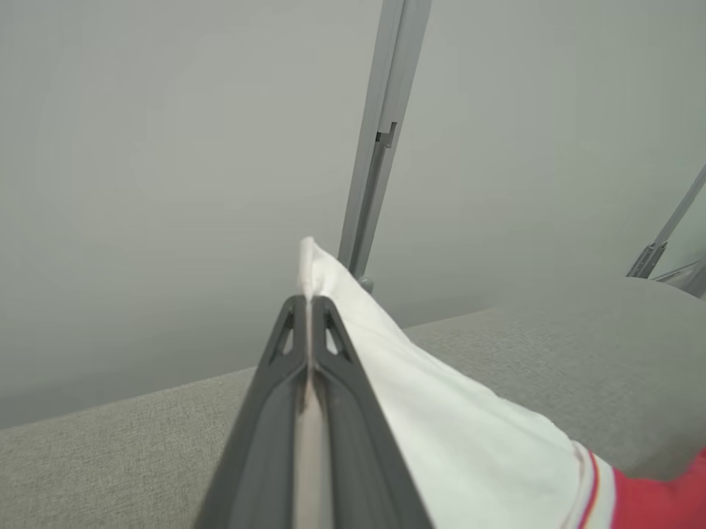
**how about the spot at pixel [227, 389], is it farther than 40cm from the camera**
no

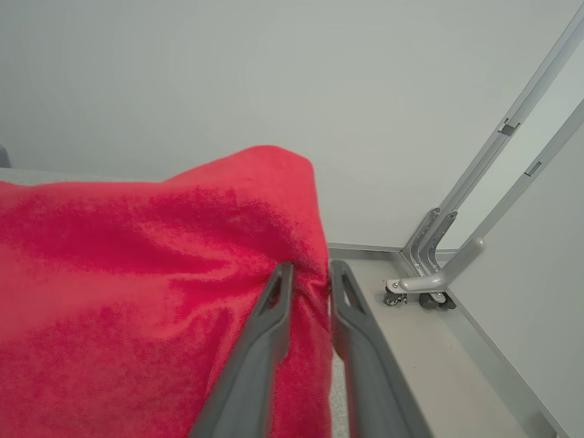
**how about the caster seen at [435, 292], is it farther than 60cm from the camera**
yes

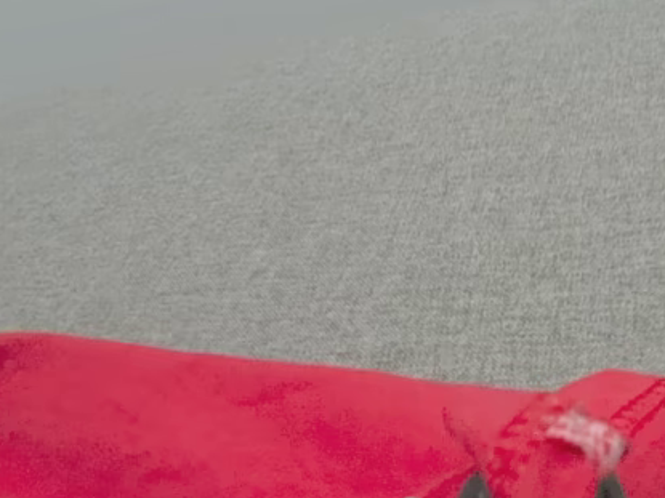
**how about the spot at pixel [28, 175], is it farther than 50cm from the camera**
no

